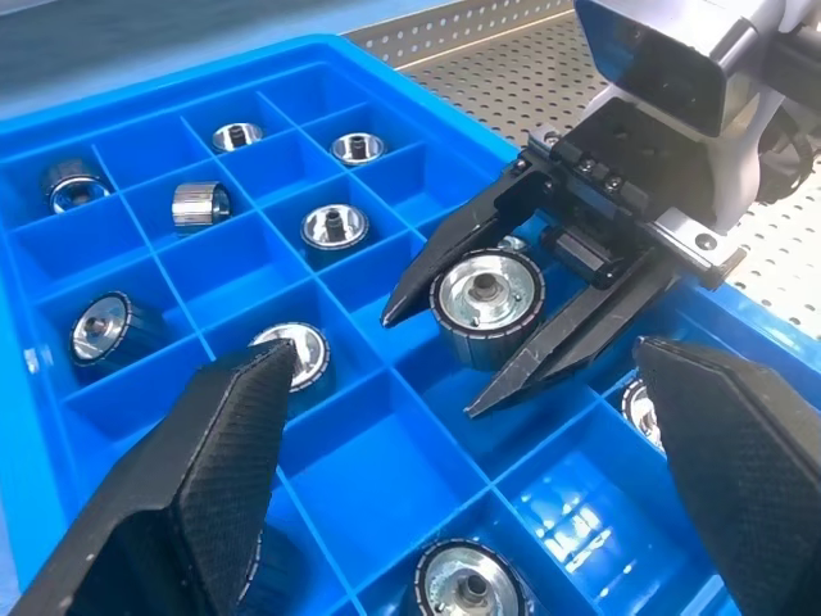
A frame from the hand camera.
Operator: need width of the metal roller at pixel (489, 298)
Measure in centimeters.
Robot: 3.7cm
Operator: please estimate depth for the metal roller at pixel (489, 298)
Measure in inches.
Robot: 6.3in
